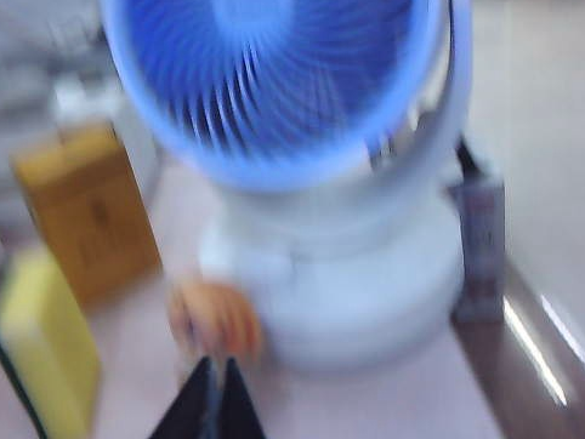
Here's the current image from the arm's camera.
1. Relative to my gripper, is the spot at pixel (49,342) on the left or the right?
Left
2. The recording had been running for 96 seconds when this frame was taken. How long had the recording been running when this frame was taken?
It had been running for 96 seconds.
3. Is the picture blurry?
Yes, the picture is blurry.
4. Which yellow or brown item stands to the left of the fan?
A brownish-orange box
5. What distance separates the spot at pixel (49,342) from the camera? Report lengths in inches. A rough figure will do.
13 inches
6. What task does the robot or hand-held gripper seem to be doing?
It seems to be reaching toward a small orange-brown object on the table.
